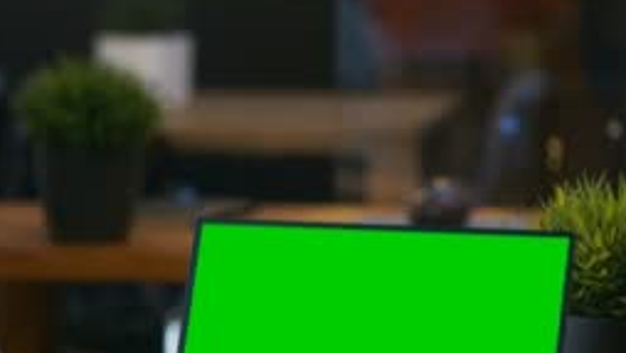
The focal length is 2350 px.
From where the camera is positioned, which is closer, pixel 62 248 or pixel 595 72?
pixel 62 248

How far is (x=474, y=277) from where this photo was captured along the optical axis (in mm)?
2085

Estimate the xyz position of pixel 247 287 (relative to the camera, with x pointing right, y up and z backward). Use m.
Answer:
(-0.06, -0.10, -2.13)

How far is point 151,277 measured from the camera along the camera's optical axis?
3.84 metres

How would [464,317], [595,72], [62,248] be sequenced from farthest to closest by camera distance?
[595,72]
[62,248]
[464,317]

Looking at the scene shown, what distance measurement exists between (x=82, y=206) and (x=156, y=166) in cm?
216

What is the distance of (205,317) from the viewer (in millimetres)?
2128

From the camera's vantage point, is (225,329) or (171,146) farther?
(171,146)

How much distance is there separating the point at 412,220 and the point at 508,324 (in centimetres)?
179

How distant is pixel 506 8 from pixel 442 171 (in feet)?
1.42

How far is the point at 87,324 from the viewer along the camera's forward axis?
5.84 metres

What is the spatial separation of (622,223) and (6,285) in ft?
6.88

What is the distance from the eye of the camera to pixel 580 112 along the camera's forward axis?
5.62 m

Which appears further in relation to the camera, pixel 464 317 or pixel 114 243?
pixel 114 243

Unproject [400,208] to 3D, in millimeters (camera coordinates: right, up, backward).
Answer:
(175, -64, -4719)

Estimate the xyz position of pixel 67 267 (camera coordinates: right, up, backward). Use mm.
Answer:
(-400, -149, -3825)

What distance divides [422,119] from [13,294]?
2175 millimetres

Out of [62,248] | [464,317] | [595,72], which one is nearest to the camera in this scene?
[464,317]

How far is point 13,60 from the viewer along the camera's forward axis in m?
6.75

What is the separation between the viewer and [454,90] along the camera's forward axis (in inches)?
232

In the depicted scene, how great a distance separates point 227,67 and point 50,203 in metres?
2.70

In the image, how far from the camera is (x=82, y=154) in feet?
12.7

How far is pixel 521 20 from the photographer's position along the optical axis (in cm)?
582
